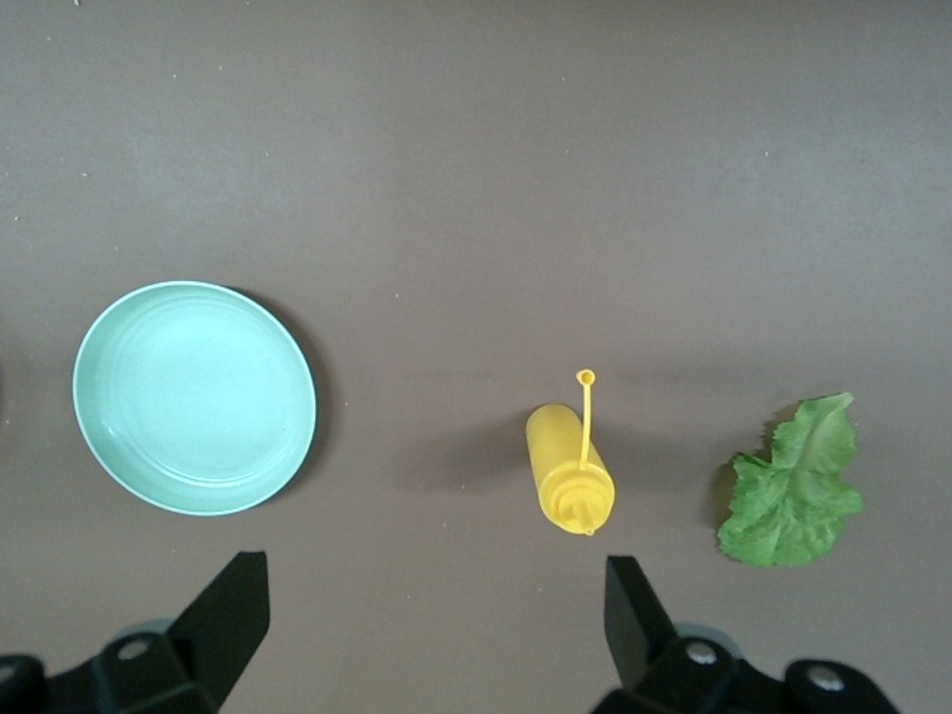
Operator: Does the mint green plate near (197, 402) measure less than 40 cm from side to side? Return JSON.
Robot: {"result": true}
Operator: Which is closest to the camera between the yellow squeeze bottle near (573, 482) and the green lettuce leaf near (792, 502)? Return JSON.
Robot: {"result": "yellow squeeze bottle"}
